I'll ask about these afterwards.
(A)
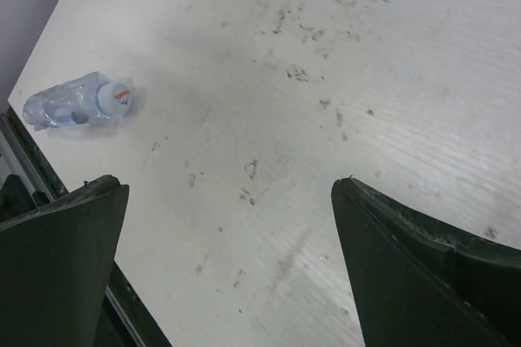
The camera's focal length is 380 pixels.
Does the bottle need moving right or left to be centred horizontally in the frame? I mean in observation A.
Right.

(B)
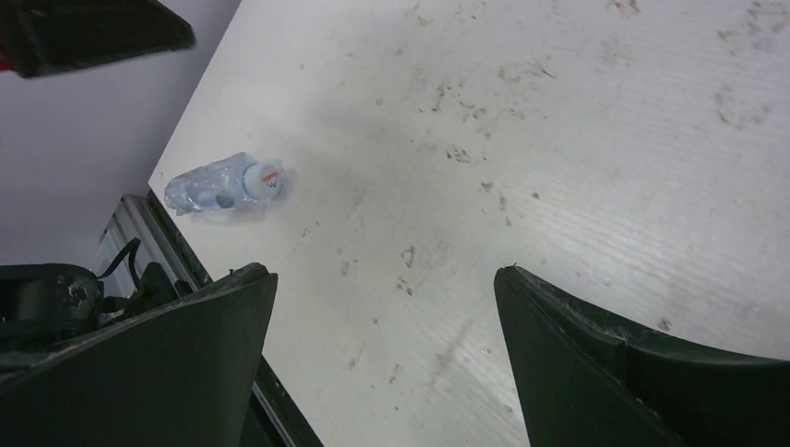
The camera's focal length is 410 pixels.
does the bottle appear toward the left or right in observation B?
Left.

